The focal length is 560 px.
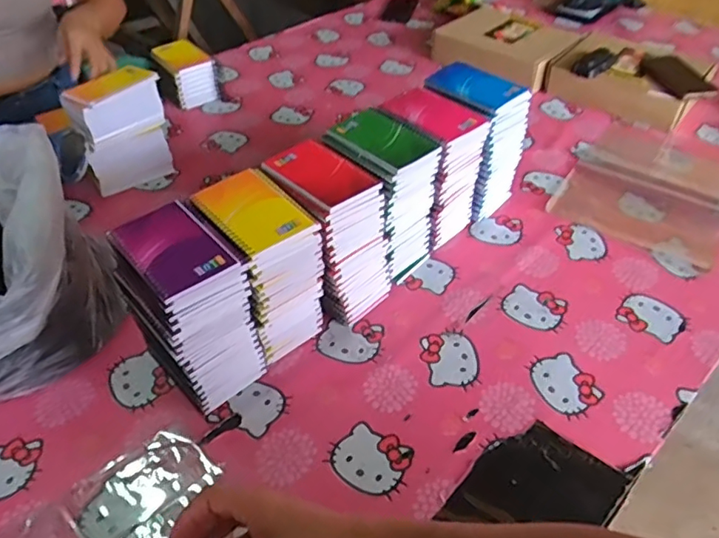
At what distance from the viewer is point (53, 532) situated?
564 mm

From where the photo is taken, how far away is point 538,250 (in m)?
0.88

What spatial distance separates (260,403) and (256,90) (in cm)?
83.0

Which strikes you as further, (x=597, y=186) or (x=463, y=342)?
(x=597, y=186)

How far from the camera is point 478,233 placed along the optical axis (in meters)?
0.91

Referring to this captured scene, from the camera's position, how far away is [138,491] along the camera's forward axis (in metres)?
0.59

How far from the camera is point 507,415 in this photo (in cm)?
66.5

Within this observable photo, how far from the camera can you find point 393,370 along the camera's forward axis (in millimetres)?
710

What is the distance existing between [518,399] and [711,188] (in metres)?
0.63

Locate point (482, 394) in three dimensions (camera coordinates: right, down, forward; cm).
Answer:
(15.0, 15.2, 68.4)

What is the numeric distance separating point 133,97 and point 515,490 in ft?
2.73

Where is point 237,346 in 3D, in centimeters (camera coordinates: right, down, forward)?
(-13.8, 8.7, 63.5)

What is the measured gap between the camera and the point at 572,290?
2.661ft

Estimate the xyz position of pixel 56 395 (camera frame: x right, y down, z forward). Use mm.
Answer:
(-369, 154, 685)

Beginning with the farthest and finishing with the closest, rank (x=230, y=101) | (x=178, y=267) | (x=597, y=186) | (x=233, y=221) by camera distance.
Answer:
(x=230, y=101)
(x=597, y=186)
(x=233, y=221)
(x=178, y=267)

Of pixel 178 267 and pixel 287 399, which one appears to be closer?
pixel 178 267

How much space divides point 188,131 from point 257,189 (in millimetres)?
579

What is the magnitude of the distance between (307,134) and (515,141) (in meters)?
0.45

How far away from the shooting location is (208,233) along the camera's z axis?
593 millimetres

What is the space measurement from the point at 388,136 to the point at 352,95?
2.018 feet

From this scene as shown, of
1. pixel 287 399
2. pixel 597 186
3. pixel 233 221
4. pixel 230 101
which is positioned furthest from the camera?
pixel 230 101

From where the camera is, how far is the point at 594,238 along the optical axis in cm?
89.2

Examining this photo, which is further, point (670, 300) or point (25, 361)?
point (670, 300)
